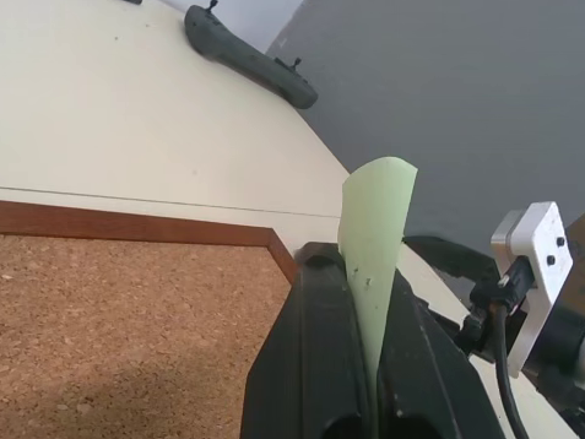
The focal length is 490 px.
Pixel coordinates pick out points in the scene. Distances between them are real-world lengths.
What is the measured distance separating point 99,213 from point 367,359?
0.668 feet

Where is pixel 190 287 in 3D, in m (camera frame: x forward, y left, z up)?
(0.246, 0.051, -0.035)

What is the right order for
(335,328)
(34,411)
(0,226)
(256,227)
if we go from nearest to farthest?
1. (335,328)
2. (34,411)
3. (0,226)
4. (256,227)

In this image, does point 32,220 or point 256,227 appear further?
point 256,227

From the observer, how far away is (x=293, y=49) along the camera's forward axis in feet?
2.679

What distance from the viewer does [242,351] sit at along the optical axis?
0.775 feet

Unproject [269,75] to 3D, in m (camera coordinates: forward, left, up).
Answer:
(0.672, 0.032, 0.199)

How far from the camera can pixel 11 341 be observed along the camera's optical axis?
164 mm

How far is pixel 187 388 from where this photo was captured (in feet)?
0.649

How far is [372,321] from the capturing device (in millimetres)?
70

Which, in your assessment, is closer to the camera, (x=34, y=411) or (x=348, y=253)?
(x=348, y=253)

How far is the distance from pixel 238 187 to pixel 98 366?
23.2cm

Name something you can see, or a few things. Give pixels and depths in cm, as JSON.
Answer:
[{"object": "note", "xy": [377, 223], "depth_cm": 7.8}]

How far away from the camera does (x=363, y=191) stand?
0.272 ft

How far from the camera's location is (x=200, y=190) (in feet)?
1.147

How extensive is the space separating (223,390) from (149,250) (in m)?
0.081

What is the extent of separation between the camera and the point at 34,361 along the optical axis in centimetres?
16.4

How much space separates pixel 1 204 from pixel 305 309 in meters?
0.184
